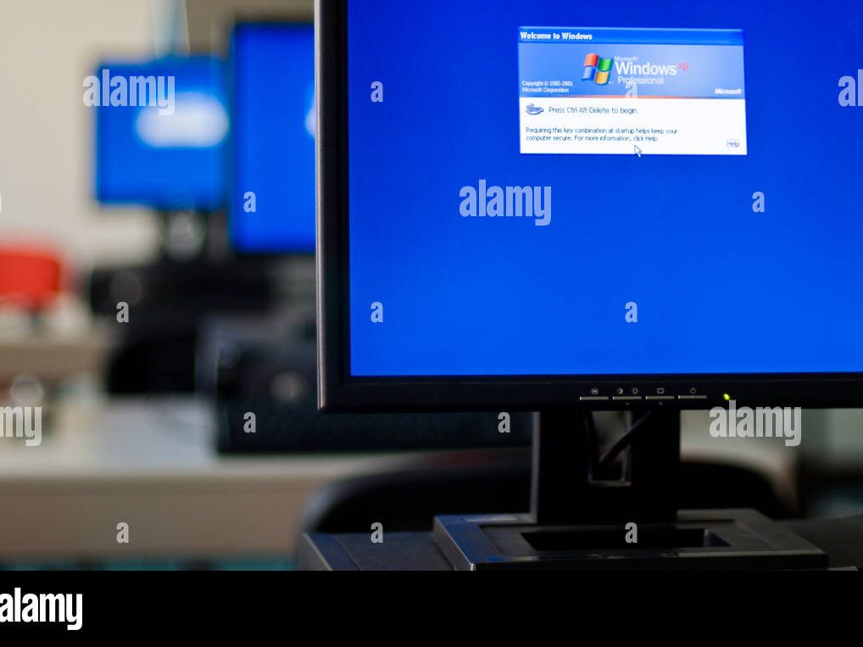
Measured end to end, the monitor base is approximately 23.8 centimeters.
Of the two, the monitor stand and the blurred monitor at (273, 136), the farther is the blurred monitor.
